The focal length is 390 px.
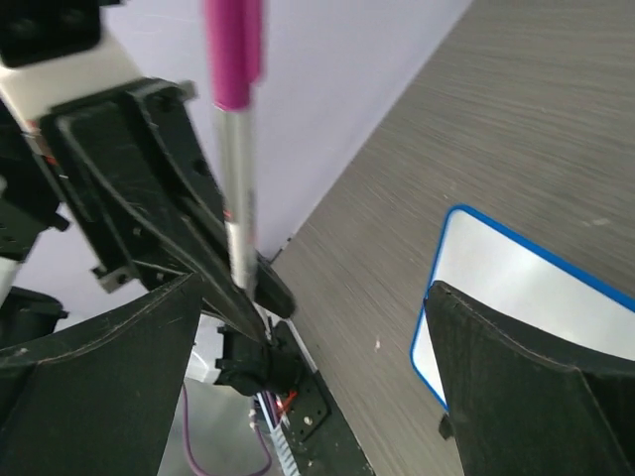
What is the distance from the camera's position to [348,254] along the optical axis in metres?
0.637

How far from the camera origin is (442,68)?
0.660m

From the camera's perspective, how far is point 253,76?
0.099 m

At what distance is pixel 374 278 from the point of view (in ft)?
1.889

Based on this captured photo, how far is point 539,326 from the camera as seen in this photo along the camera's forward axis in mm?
293

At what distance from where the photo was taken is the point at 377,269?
22.84 inches

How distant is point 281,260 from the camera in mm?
765

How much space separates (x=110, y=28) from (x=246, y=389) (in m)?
0.541

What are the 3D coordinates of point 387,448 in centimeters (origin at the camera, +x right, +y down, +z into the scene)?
(8.1, 25.0, 45.6)

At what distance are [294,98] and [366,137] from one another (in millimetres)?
153

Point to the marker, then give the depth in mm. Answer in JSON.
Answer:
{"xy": [235, 198], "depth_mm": 131}

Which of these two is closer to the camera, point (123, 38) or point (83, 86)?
point (83, 86)

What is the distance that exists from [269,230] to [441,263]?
489mm

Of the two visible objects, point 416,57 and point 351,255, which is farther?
point 416,57

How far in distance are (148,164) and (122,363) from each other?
115 millimetres

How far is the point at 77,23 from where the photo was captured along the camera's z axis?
6.34 inches

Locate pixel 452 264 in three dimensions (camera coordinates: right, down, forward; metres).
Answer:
(0.128, 0.026, 0.372)

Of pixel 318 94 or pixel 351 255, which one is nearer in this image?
pixel 351 255
